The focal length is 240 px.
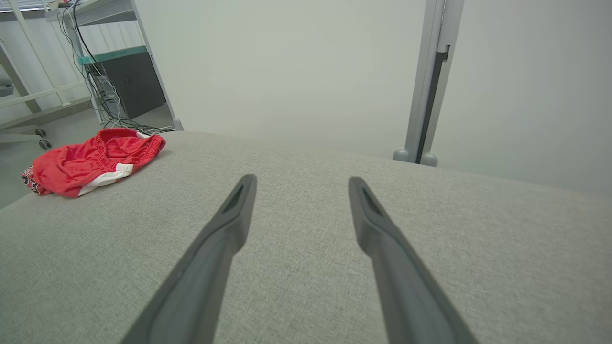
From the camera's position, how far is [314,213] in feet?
0.88

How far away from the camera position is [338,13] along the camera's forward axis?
54.7 centimetres

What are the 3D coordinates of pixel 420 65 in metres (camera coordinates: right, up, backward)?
(0.264, 0.235, -0.523)

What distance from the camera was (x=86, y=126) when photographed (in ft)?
6.32

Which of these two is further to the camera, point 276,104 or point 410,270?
point 276,104

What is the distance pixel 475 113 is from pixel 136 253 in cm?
66.2

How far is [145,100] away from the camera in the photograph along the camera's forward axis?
6.398 feet

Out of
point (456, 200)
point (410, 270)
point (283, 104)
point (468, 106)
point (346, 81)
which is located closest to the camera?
point (410, 270)

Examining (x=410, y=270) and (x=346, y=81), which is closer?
(x=410, y=270)

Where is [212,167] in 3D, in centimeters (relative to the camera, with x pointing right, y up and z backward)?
(-15.4, 0.2, -38.7)

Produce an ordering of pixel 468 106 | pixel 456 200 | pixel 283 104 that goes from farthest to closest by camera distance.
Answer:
pixel 283 104 > pixel 468 106 > pixel 456 200

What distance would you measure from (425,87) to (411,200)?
15.12 inches

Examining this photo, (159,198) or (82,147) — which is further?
(82,147)

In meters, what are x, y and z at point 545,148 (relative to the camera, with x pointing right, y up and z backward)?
(0.521, 0.045, -0.480)

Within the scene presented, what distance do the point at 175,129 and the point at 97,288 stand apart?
99.9cm

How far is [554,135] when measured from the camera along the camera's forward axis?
0.46 m

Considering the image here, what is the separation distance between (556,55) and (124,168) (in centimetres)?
78.9

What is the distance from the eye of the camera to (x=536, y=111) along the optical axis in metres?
0.46

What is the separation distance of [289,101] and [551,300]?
27.29 inches

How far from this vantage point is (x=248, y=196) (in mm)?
91

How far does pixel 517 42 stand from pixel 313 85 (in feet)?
1.48

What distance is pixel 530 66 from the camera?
1.411ft

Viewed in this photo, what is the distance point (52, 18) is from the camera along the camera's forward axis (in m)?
1.32
